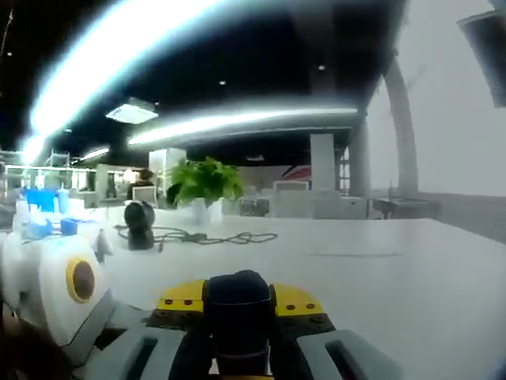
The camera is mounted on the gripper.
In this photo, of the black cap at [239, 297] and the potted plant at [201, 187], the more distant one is the potted plant.
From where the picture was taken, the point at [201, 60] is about 2.12 meters away.
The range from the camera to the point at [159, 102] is 3.03 meters.
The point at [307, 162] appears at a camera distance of 4.82 meters.
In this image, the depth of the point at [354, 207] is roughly 2.32 meters.
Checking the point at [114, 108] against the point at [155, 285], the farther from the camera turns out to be the point at [114, 108].
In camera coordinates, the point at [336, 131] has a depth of 4.46 meters.
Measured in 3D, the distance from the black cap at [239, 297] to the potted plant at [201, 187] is 0.77 meters.
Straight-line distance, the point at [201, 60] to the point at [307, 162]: 3.52 meters.
